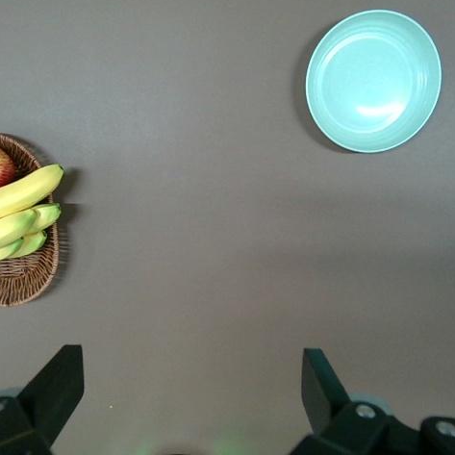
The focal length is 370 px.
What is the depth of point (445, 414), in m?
0.675
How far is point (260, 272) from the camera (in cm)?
62.3
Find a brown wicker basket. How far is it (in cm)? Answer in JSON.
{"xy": [7, 282], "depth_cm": 61.2}
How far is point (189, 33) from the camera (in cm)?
54.9
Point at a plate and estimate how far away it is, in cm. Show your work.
Pixel: (374, 70)
Opposite edges: (306, 81), (441, 81)
Span in the image = 441 - 306 = 135 px
Physical span: about 19.6 cm
Depth = focal length * physical span / span in the image = 370 * 19.6 / 135 = 53.7 cm
